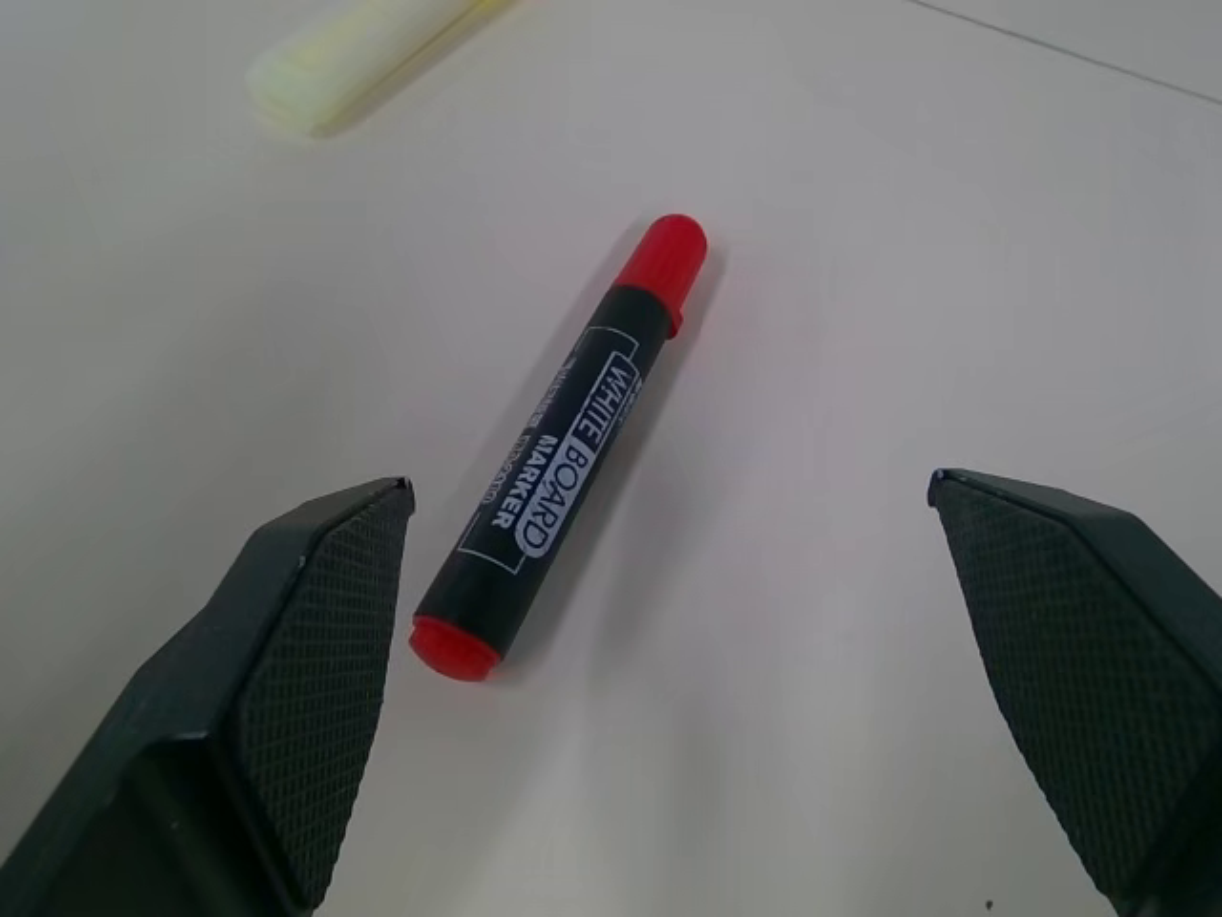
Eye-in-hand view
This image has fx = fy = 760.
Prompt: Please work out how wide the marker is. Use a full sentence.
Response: From the image, the width of the marker is estimated at 1.8 cm.

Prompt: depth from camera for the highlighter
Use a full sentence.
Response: From the look of it, the highlighter is 23.6 cm from the camera.

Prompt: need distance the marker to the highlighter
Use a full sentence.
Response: As the crow flies, the marker to the highlighter is 16.7 cm.

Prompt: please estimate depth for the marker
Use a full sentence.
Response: Looking through the camera, the marker is about 15.7 cm away.

